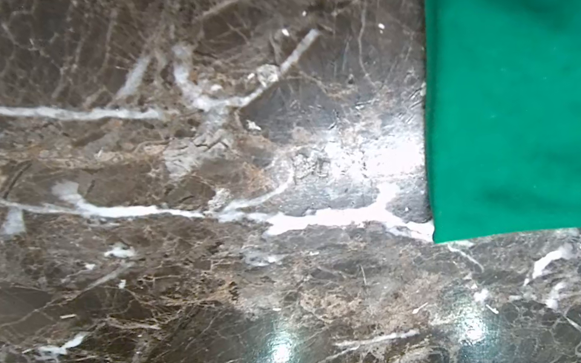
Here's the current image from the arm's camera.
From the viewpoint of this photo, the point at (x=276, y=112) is 17.0 cm away.
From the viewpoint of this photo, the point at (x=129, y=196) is 19.6 cm away.
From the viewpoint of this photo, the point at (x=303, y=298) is 21.6 cm away.
